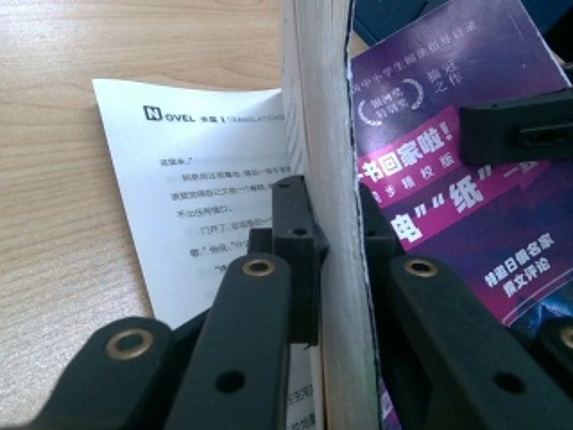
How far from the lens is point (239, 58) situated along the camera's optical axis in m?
0.19

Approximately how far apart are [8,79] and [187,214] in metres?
0.08

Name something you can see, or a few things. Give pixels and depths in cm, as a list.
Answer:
- magazine (484,180): 14.3 cm
- white printed sheet (181,180): 13.7 cm

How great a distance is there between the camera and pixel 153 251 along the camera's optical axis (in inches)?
4.69

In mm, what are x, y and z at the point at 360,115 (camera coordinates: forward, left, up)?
(148, -28, 38)

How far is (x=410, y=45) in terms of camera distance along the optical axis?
15.2 centimetres

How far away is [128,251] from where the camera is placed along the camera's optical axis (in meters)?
0.12

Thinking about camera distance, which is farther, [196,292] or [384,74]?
[384,74]

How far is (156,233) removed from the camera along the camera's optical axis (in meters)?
0.12

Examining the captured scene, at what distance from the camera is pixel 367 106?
0.15 meters

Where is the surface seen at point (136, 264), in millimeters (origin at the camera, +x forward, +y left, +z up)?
(115, 44, -15)

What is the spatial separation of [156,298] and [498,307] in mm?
113

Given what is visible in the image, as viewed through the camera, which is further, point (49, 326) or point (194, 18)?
point (194, 18)

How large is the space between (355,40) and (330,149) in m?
0.19

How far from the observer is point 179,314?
11.2 cm

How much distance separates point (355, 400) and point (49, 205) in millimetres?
101

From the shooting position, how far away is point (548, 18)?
1.106ft

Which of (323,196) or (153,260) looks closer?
(323,196)
